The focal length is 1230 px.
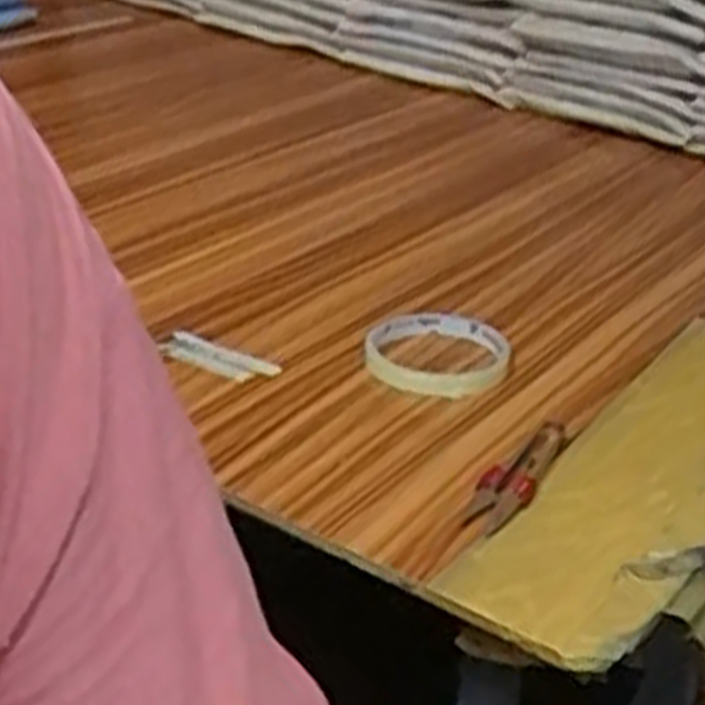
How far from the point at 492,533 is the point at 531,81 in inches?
27.43

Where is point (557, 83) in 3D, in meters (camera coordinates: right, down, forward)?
(0.195, -0.256, 1.167)

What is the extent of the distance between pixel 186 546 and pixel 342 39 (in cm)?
111.6

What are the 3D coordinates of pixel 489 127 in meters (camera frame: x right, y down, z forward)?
(0.139, -0.228, 1.245)

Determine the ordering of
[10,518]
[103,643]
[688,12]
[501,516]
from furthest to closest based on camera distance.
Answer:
[688,12] > [501,516] > [103,643] > [10,518]

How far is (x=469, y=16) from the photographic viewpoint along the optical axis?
1.217m

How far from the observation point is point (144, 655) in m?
0.281

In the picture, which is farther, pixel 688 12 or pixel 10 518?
pixel 688 12

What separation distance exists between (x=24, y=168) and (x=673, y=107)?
0.950 m

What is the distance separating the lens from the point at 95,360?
263 millimetres

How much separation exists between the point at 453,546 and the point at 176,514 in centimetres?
31.5

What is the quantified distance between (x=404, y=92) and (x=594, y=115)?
0.770 ft

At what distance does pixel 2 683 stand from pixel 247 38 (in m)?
1.247

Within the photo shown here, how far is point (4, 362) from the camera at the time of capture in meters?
0.240

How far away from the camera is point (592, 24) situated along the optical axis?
1.131 metres

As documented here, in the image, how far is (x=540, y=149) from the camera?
1.198m

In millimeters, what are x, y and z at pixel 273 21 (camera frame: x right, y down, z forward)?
(-87, -370, 1395)

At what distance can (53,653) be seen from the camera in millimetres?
261

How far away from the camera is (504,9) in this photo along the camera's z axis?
3.887 feet

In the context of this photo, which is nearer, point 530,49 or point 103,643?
point 103,643

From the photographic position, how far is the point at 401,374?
721mm

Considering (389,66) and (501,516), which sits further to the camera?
(389,66)

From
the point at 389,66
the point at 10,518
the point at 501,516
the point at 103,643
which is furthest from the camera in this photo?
the point at 389,66
